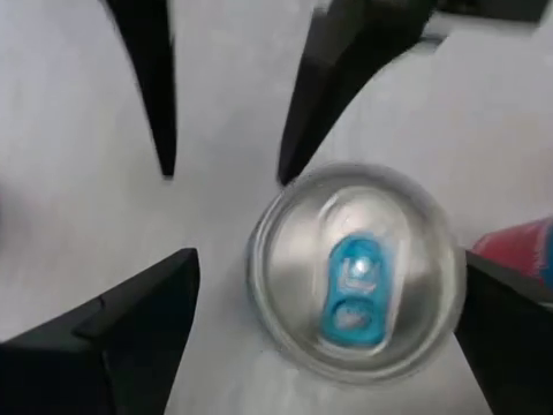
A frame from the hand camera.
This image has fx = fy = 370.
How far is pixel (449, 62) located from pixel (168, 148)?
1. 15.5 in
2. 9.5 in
2
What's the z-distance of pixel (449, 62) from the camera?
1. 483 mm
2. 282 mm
2
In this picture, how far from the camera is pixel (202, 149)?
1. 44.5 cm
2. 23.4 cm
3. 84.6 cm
2
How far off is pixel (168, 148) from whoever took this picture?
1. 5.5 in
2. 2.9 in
1
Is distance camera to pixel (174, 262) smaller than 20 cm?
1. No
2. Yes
2
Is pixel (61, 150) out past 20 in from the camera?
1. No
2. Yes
1
